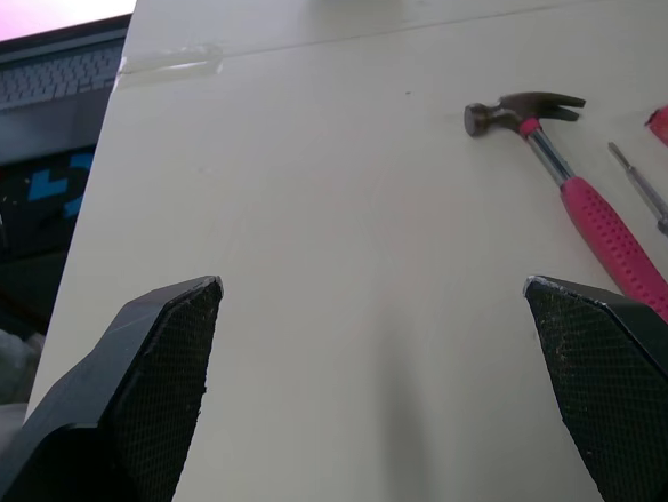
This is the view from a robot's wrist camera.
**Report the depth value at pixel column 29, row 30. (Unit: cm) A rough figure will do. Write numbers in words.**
Seventy centimetres.

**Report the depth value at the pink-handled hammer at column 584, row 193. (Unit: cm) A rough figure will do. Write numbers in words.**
Twenty-four centimetres.

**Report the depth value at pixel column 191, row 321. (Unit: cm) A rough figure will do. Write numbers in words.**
Eight centimetres.

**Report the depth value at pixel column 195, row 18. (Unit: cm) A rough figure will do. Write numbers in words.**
Forty-one centimetres.

